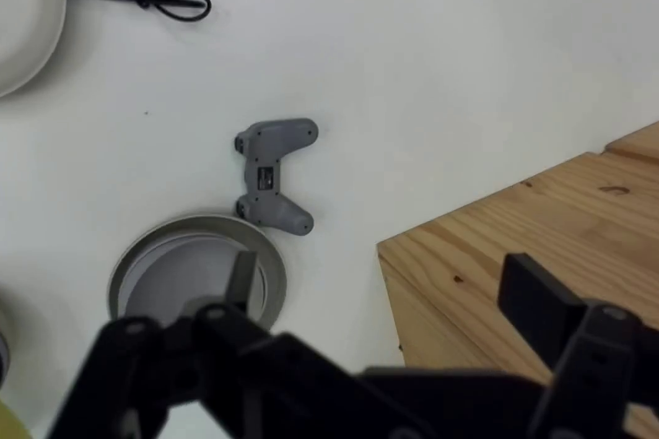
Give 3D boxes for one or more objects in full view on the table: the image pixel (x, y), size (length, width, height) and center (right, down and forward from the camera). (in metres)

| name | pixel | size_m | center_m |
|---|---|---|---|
| gray game controller | [264, 145] | [0.138, 0.089, 0.049] | [-0.069, -0.054, 0.554] |

